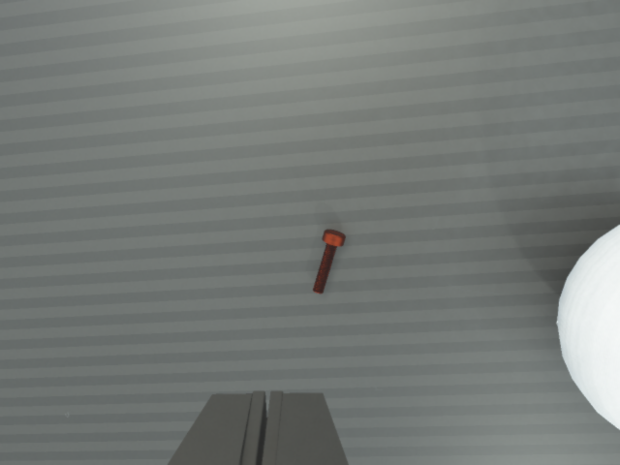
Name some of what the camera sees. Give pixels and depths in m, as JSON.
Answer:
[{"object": "bolt", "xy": [327, 257], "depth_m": 0.184}]

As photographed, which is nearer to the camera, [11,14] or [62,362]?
[11,14]

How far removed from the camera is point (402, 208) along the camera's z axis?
0.599 ft

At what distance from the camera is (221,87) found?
180 mm

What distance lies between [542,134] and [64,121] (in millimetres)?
159

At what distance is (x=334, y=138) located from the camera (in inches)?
7.07

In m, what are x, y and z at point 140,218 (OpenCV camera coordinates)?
(-0.060, -0.005, 0.194)

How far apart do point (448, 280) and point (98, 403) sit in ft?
0.466

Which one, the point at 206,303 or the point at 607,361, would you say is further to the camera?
the point at 206,303

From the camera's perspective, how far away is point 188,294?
0.199 m

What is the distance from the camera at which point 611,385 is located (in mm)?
135

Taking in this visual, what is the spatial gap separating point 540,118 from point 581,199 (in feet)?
0.096

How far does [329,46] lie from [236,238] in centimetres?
7.1

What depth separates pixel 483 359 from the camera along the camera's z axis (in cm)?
19.2

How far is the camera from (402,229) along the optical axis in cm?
18.4

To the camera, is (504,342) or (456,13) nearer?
(456,13)

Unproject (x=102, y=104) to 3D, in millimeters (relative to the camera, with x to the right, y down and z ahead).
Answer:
(-71, -44, 186)

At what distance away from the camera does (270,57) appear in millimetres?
176
